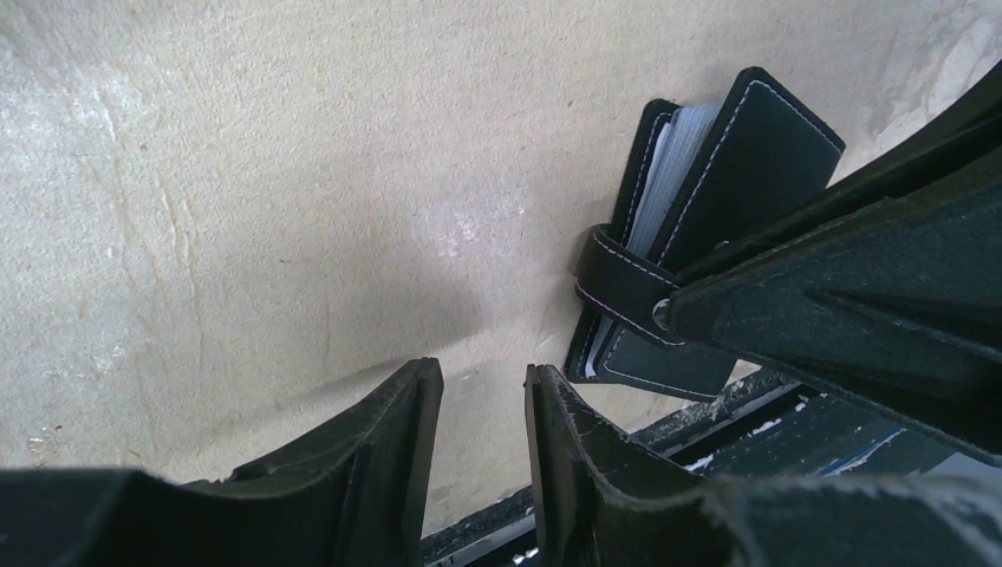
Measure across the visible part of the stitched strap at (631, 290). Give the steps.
Physical size ≈ 2.2 cm
Opposite edges: (611, 317), (653, 263)
Size in pixels = √((653 - 611)² + (317 - 263)²) = 68 px
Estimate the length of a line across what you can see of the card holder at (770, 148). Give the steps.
Physical size ≈ 10.9 cm
Opposite edges: (617, 383), (770, 77)
Size in pixels = √((770 - 617)² + (383 - 77)²) = 342 px
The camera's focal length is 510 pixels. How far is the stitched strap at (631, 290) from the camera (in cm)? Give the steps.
Depth = focal length × physical size / size in pixels = 510 × 2.2 / 68 = 16.5 cm
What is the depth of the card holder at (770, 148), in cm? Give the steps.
Depth = focal length × physical size / size in pixels = 510 × 10.9 / 342 = 16.3 cm
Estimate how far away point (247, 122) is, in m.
0.121
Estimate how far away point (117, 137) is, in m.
0.112
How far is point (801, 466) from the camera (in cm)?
28.8
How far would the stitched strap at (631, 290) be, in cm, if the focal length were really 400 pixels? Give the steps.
Depth = focal length × physical size / size in pixels = 400 × 2.2 / 68 = 12.9 cm
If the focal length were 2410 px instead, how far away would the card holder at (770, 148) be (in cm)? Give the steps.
Depth = focal length × physical size / size in pixels = 2410 × 10.9 / 342 = 76.8 cm
